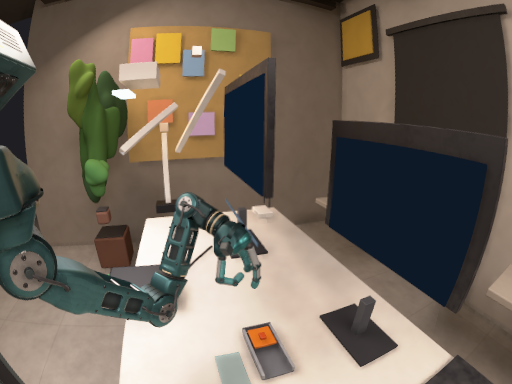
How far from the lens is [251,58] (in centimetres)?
255.7

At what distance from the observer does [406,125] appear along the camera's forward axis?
45.9 cm

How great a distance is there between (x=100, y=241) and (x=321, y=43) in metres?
3.417

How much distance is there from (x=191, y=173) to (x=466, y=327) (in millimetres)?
3044

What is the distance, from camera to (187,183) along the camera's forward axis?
2.735 metres

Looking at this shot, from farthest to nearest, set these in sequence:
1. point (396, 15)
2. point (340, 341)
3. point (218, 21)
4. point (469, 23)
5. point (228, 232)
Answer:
point (218, 21) > point (396, 15) > point (469, 23) > point (340, 341) > point (228, 232)

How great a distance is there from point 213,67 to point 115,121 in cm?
120.7

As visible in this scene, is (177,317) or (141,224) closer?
(177,317)

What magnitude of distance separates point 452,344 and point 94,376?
92.00 inches

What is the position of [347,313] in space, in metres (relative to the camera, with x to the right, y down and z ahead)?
(0.308, 0.409, 0.735)

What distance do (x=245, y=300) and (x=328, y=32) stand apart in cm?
330.9

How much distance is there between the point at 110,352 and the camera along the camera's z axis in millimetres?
1178

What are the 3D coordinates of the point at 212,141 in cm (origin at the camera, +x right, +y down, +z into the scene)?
(-47.8, -55.5, 268.2)

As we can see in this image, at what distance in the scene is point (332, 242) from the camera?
281.4 cm

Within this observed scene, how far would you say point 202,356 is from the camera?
0.580 m

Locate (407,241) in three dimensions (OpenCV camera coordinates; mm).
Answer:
(335, 109, 475)

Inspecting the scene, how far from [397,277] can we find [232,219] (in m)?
1.697

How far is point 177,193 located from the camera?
2.727m

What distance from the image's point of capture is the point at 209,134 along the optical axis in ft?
8.603

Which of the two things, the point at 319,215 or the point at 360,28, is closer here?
the point at 360,28

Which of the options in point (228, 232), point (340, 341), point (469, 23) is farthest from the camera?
point (469, 23)

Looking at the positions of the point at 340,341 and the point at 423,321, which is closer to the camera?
the point at 340,341

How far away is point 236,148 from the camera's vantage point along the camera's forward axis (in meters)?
1.158
